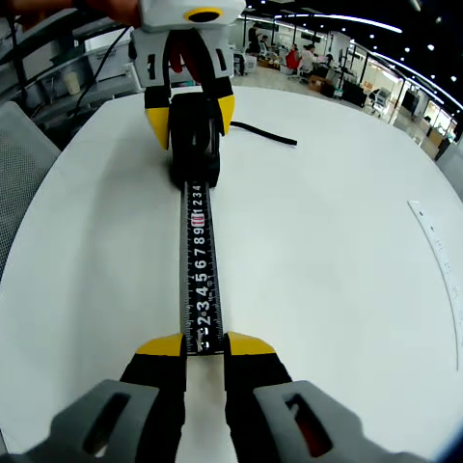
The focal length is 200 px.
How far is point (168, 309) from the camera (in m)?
0.138
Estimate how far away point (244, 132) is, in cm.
27.3
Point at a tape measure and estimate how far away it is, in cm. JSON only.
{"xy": [203, 328], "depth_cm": 11.8}
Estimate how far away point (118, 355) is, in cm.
11.7
